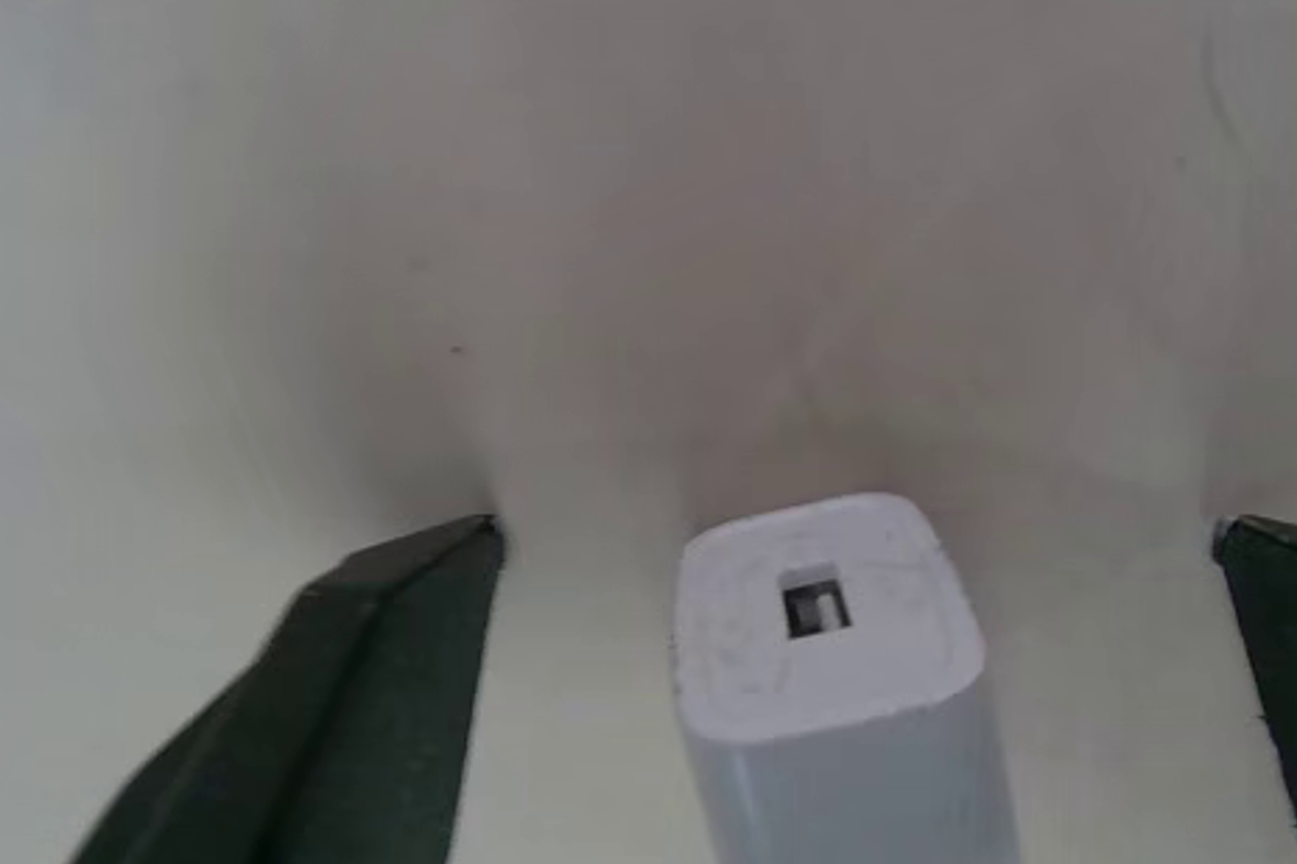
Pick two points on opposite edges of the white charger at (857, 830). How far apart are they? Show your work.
Real size ≈ 2.3 cm
Edge pixels: (716, 855), (1011, 803)
Size in pixels = √((1011 − 716)² + (855 − 803)²) = 300 px
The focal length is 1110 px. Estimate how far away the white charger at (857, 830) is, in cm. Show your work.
Depth = focal length × real size / size in pixels = 1110 × 2.3 / 300 = 8.5 cm
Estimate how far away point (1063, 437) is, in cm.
10.3
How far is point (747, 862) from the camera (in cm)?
8.2
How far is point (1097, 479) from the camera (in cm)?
10.4
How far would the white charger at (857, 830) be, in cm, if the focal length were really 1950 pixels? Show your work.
Depth = focal length × real size / size in pixels = 1950 × 2.3 / 300 = 14.9 cm
